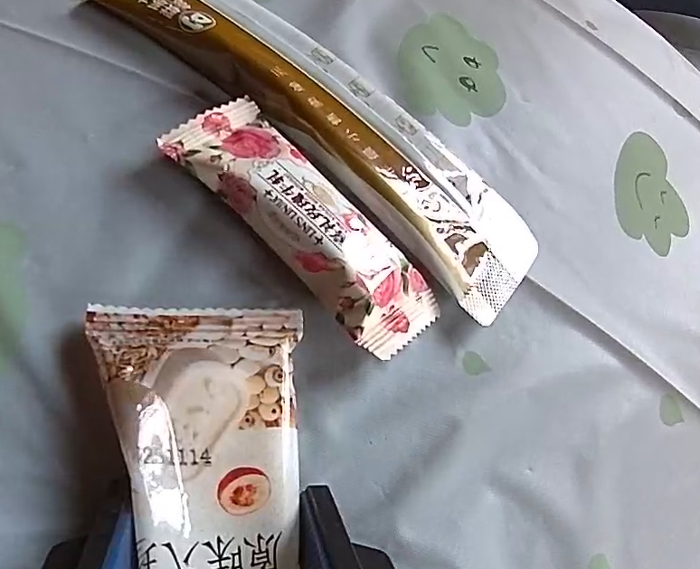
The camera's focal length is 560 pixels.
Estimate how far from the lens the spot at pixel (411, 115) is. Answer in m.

The spot at pixel (411, 115) lies at roughly 0.184 metres from the camera.

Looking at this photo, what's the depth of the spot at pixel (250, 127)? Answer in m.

The camera's distance to the spot at pixel (250, 127) comes out to 0.152 metres.

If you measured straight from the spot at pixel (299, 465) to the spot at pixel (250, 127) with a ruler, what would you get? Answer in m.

The distance of the spot at pixel (299, 465) from the spot at pixel (250, 127) is about 0.093 metres.

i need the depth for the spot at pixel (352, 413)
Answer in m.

The spot at pixel (352, 413) is at a depth of 0.134 metres.

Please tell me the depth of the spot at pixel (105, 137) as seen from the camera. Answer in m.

Looking through the camera, the spot at pixel (105, 137) is about 0.146 metres away.

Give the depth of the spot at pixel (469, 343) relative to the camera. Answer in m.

The camera's distance to the spot at pixel (469, 343) comes out to 0.153 metres.

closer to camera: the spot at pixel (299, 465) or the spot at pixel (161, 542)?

Between the spot at pixel (299, 465) and the spot at pixel (161, 542), the lens is nearest to the spot at pixel (161, 542).

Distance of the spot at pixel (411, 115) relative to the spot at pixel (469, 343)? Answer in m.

distance from the spot at pixel (469, 343) to the spot at pixel (411, 115) is roughly 0.080 metres

